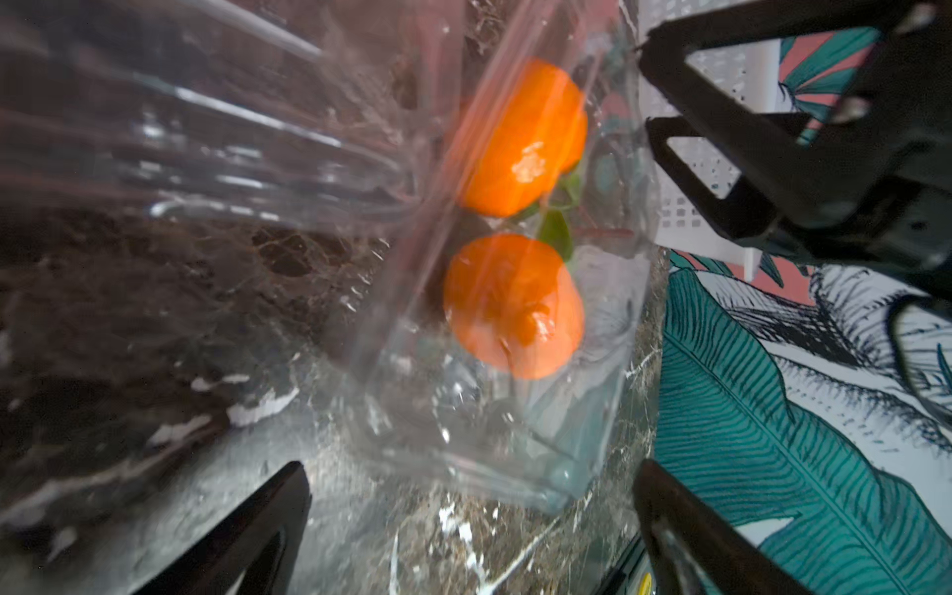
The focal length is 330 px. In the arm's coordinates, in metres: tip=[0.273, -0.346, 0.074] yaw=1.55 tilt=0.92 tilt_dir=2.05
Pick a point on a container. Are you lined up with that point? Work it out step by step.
Container: pixel (481, 393)
Going straight down, the gripper lands at: (349, 412)
Error right in the image ≈ 0.083 m
Error up in the image ≈ -0.016 m (as if seen from straight overhead; perspective puts the point's pixel above the landing spot)
Image right, in the arm's axes = (cos(yaw), sin(yaw)) = (cos(1.55), sin(1.55)) = (0.021, 1.000)
Image up, in the arm's axes = (-sin(yaw), cos(yaw)) = (-1.000, 0.021)
Move = error right × image right + error up × image up = 0.083 × (0.021, 1.000) + (-0.016) × (-1.000, 0.021) = (0.018, 0.083) m
Target = tip + move = (0.273, -0.346) + (0.018, 0.083) = (0.291, -0.263) m
Length of the move = √(0.018² + 0.083²) = 0.085 m
Lined up (within 0.02 m)? 0.085 ≥ 0.02, so no
